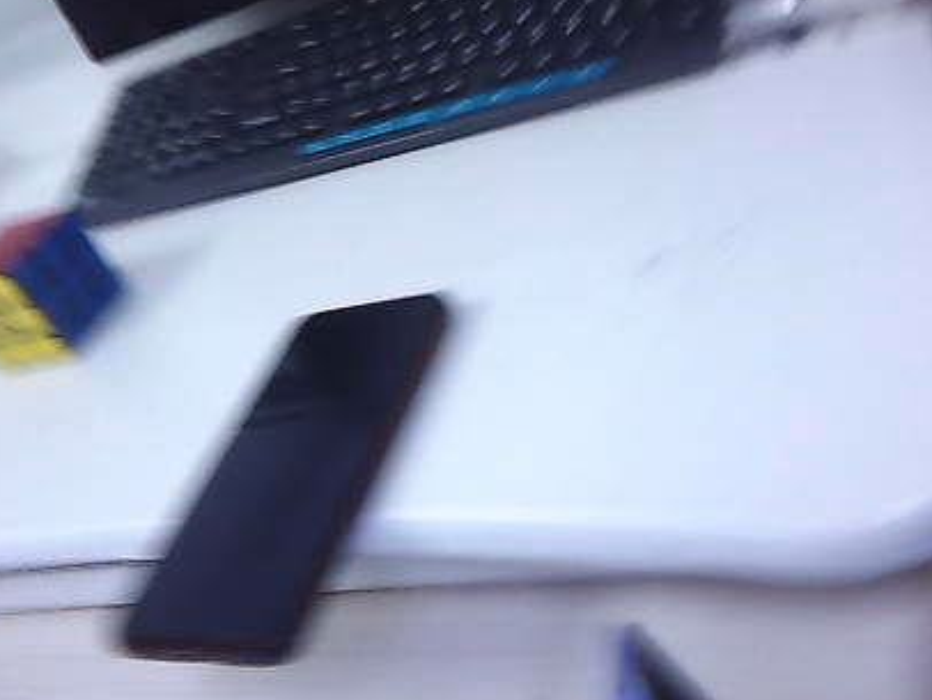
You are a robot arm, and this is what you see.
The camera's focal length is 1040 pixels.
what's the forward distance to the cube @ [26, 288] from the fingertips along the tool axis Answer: 35.2 centimetres
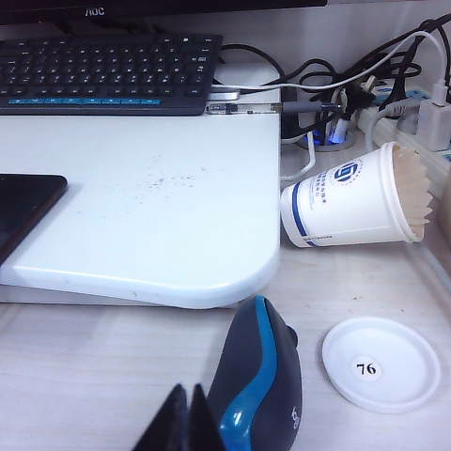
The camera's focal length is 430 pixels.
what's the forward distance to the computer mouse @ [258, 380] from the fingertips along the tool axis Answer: 7.5 centimetres
